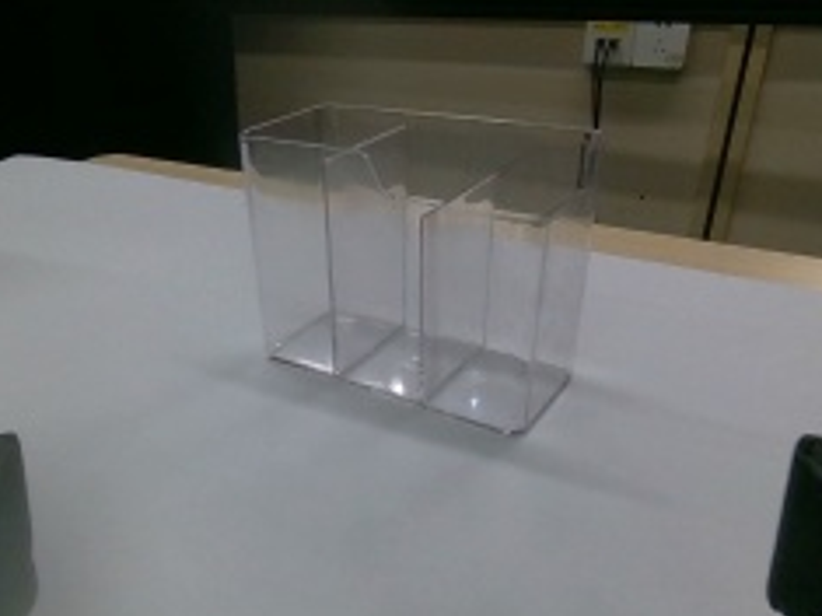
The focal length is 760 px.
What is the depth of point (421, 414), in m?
0.306
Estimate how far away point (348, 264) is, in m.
0.294
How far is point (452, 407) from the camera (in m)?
0.298
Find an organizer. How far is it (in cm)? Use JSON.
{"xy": [421, 211], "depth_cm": 26.3}
